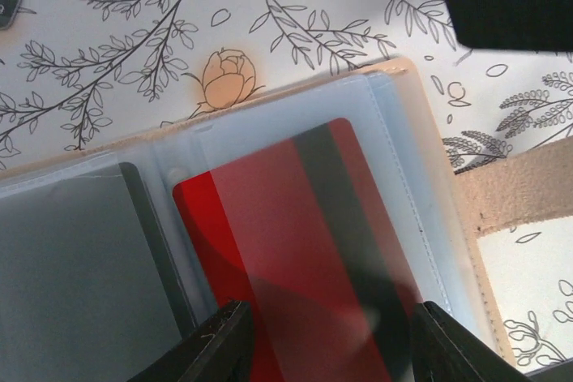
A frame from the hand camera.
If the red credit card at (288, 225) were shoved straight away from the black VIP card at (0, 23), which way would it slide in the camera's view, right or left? right
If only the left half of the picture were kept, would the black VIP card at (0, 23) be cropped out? no
